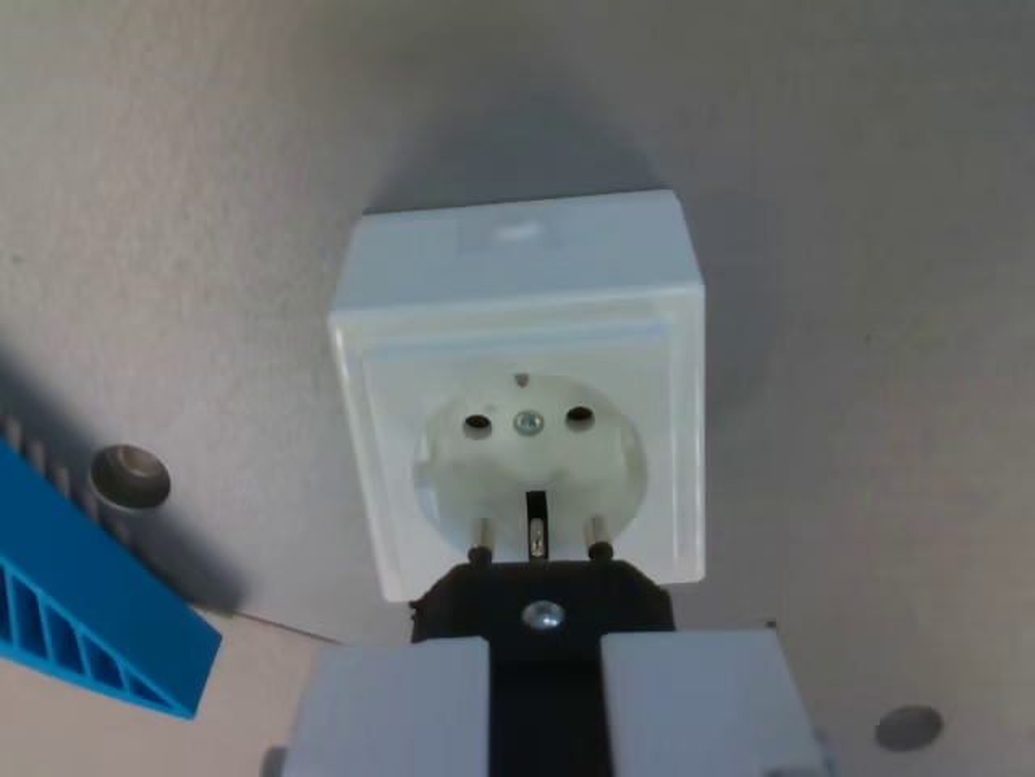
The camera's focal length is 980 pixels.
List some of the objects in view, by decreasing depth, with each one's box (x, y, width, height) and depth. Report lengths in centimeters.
1. blue plastic part: [0, 444, 222, 275]; 20.8 cm
2. white power socket: [330, 191, 375, 410]; 15.7 cm

